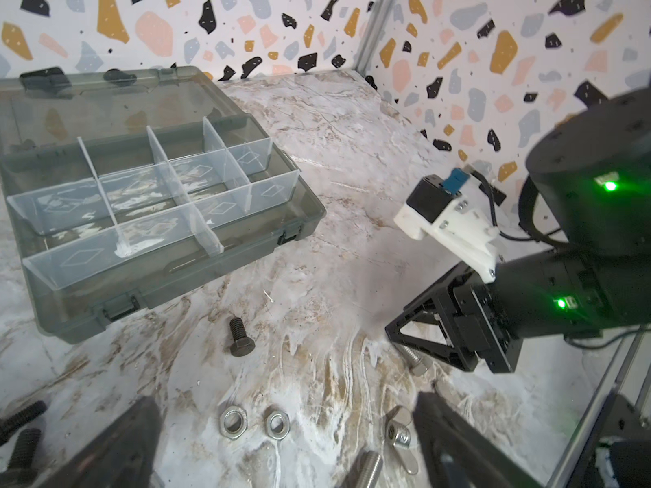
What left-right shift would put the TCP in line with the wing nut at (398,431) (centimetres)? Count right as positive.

+10.7

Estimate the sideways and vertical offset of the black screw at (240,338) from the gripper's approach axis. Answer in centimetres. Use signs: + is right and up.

(-4.8, -10.7)

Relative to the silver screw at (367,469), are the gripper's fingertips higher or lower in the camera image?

higher

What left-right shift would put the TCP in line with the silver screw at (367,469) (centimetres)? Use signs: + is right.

+7.2

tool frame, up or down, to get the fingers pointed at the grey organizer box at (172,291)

down

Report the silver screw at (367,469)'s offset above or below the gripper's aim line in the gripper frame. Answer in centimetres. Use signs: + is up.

-18.5

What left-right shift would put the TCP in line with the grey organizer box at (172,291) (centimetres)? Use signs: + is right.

-11.5

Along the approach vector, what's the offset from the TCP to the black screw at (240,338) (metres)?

0.147

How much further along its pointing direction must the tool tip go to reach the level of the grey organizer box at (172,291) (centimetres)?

16.7

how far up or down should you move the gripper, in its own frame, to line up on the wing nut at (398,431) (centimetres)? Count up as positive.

-17.4

